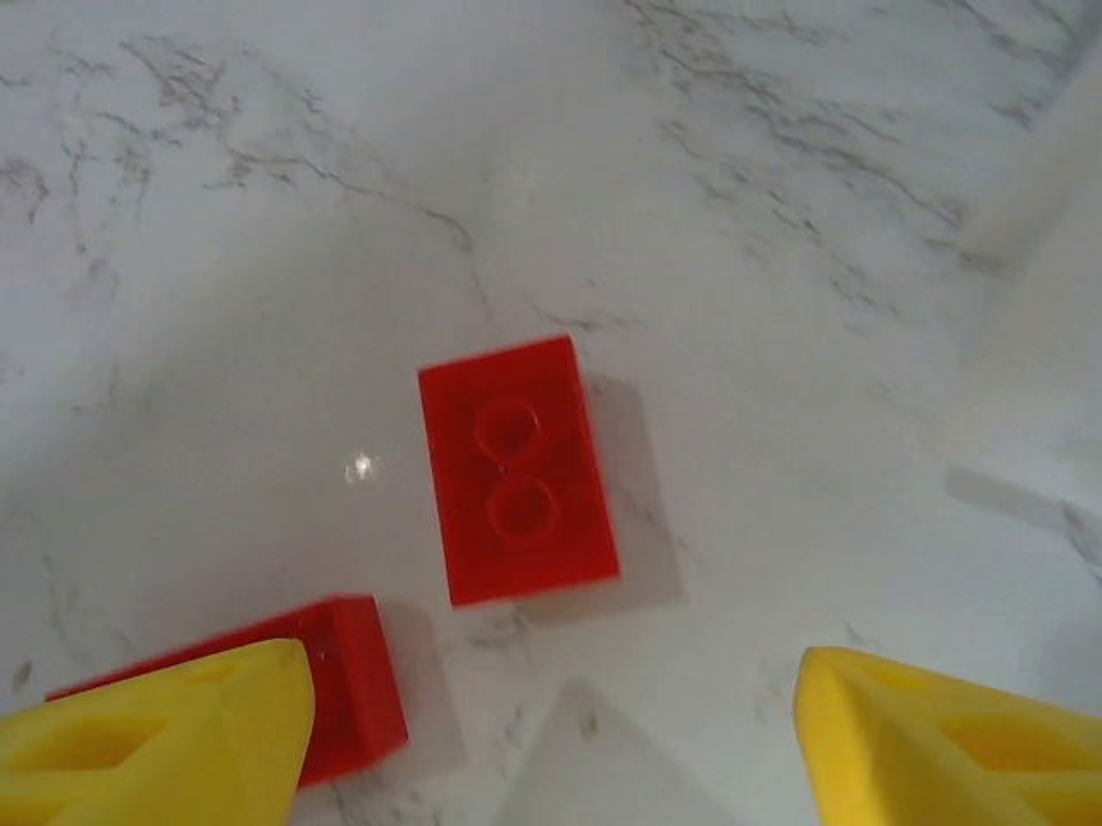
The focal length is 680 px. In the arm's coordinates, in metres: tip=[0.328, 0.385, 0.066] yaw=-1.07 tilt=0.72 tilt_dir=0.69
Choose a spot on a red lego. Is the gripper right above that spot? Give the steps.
Red lego: at (526, 529)
Where the gripper would land: (595, 657)
Gap right in the picture ~ -0.010 m
Gap up in the picture ~ 0.024 m
Picture right, in the arm's axes = (cos(yaw), sin(yaw)) = (cos(-1.07), sin(-1.07)) = (0.480, -0.877)
Picture up, in the arm's axes = (-sin(yaw), cos(yaw)) = (0.877, 0.480)
Move = gap right * picture right + gap up * picture up = -0.010 * (0.480, -0.877) + 0.024 * (0.877, 0.480) = (0.016, 0.020) m
New position = tip + move = (0.328, 0.385) + (0.016, 0.020) = (0.344, 0.405) m
Length of the move = sqrt(0.016**2 + 0.020**2) = 0.026 m
Lined up (within 0.02 m)? 0.026 >= 0.02, so no
